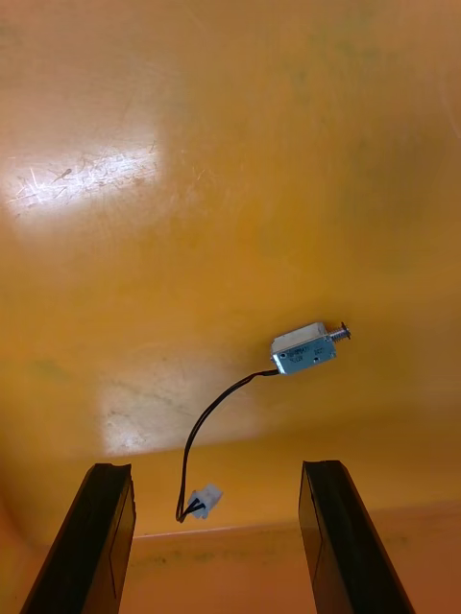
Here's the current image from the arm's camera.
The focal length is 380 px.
**Question:** Is the white plug at pixel (202, 501) more than 5 in from where the picture was taken?
**Answer:** yes

**Question:** Tell me how far into the scene point (441, 296) sits, measured from the camera. In inches, please.
**Answer:** Around 5.1 in.

**Question:** For point (38, 113) and point (385, 423), which is farther from the camera?
**Answer:** Point (385, 423) lies farther out.

**Question:** If I'm looking through this camera, how far away is point (234, 412)? In inches, please.
**Answer:** Close to 6.0 in.

**Question:** Measure point (234, 412) to the white plug at pixel (202, 501), straight line. In inches, please.
**Answer:** Around 2.1 in, point to point.

**Question:** Determine whether point (59, 436) or point (175, 59) is closer to the camera.
**Answer:** Point (175, 59).

